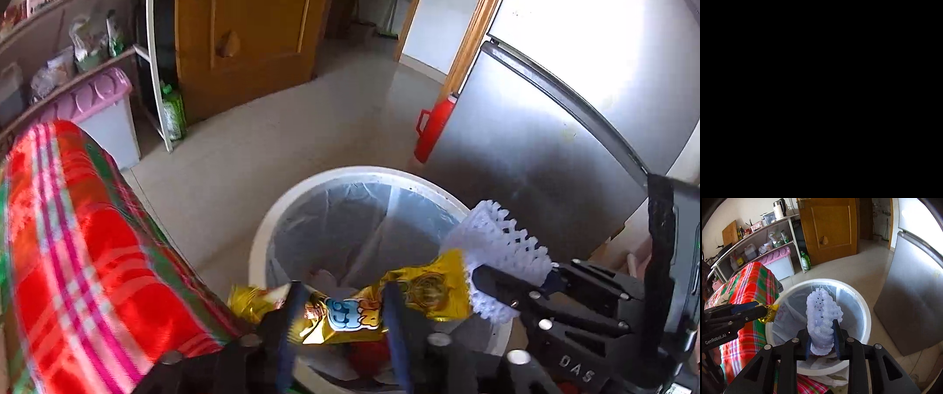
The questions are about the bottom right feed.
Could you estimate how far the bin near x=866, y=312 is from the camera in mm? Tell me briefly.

I'd estimate 178 mm.

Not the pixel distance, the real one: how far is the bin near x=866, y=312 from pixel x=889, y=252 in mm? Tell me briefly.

Around 2108 mm, point to point.

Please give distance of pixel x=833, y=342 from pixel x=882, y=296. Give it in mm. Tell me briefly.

Somewhere around 563 mm.

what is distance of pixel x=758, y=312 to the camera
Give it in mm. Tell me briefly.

I'd say 115 mm.

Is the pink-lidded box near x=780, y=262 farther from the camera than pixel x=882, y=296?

yes

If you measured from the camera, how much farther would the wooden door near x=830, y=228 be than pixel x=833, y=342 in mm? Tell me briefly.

Roughly 804 mm farther from the camera.

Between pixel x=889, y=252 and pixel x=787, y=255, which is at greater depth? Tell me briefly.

Pixel x=889, y=252 is farther.

